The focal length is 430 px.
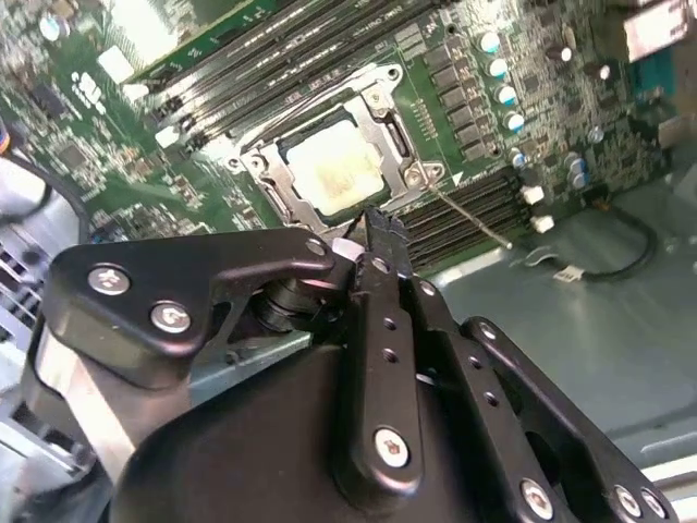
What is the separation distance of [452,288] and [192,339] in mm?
212

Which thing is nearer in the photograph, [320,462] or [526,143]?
[320,462]

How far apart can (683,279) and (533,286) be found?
6.5cm

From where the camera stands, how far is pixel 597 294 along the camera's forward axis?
0.20m

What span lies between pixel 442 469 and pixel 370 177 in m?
0.18

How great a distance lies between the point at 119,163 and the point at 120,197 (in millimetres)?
20

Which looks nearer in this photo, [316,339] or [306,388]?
[306,388]

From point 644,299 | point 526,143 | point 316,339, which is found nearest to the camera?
point 316,339

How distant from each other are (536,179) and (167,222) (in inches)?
8.01

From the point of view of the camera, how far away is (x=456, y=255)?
0.859 feet

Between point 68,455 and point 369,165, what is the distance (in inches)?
9.36

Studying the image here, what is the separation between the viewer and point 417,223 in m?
0.25

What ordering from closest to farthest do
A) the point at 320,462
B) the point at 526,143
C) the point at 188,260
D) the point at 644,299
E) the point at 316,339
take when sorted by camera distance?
1. the point at 320,462
2. the point at 188,260
3. the point at 316,339
4. the point at 644,299
5. the point at 526,143

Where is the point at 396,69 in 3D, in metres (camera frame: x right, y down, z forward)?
(0.024, -0.091, 0.205)

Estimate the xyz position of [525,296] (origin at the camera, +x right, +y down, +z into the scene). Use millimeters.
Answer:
(95, 20, 228)

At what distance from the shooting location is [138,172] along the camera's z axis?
23.1cm

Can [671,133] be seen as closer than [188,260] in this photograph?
No

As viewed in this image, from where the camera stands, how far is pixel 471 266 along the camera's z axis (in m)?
0.27

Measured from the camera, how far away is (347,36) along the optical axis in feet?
0.65

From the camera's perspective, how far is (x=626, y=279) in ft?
0.66

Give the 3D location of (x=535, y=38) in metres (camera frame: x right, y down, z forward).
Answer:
(0.088, -0.103, 0.200)

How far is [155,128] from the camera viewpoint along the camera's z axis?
20.5cm

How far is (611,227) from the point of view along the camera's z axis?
228 millimetres
